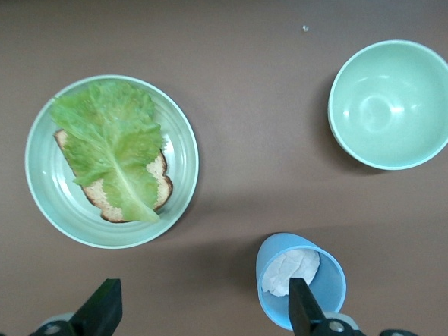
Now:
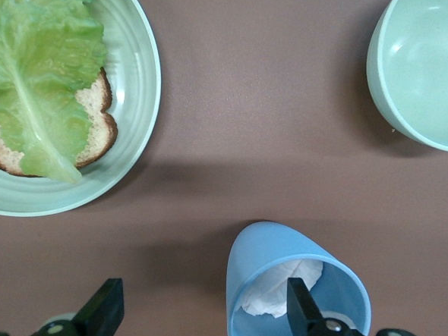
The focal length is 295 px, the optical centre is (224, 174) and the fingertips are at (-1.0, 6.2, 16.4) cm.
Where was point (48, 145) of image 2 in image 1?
[139, 201]
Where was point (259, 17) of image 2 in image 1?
[254, 98]
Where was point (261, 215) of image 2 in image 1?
[275, 229]
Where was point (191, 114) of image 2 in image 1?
[219, 167]
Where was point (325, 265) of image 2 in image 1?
[319, 256]
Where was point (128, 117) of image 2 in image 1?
[178, 176]
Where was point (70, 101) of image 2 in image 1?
[144, 172]
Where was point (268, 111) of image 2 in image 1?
[269, 157]
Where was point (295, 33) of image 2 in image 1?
[279, 104]
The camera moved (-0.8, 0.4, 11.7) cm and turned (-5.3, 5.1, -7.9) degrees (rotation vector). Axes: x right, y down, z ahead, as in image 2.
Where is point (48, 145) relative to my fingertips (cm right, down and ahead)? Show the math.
Same point in image 1: (139, 201)
Lens distortion: small
Without the rotation = (139, 201) rotated by (5.3, -5.1, 7.9) degrees = (109, 160)
Parallax in x = 109 - 48 = 61 px
Pixels from centre = 109 - 224 = -115 px
Depth = (focal length * move right - pixels from centre * move ahead) / parallax = (295 * (-0.8) - (-115) * 11.7) / 61 = (-236 - (-1345.5)) / 61 = 1109.5 / 61 = 18.2 cm
Right of the camera = (x - centre x) * depth / focal length = (48 - 224) * 18.2 / 295 = -10.9 cm
Down from the camera = (y - centre y) * depth / focal length = (145 - 174) * 18.2 / 295 = -1.8 cm
Offset = (right, down, depth) - fingertips = (-10.9, -1.8, 18.2) - (-1.0, 6.2, 16.4) = (-9.9, -8.0, 1.8) cm
Between the fingers? no
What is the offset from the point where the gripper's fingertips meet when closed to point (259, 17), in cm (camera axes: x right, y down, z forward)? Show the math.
Same point in image 1: (254, 98)
Lens distortion: small
Without the rotation = (254, 98) rotated by (5.3, -5.1, 7.9) degrees = (240, 72)
Parallax in y = 72 - 17 = 55 px
Pixels from centre = 72 - 174 = -102 px
Depth = (focal length * move down - pixels from centre * move ahead) / parallax = (295 * 0.4 - (-102) * 11.7) / 55 = (118 - (-1193.4)) / 55 = 1311.4 / 55 = 23.8 cm
Right of the camera ≈ 2.9 cm
Down from the camera ≈ -12.8 cm
Offset = (right, down, depth) - fingertips = (2.9, -12.8, 23.8) - (-1.0, 6.2, 16.4) = (3.9, -19.0, 7.4) cm
Between the fingers? no
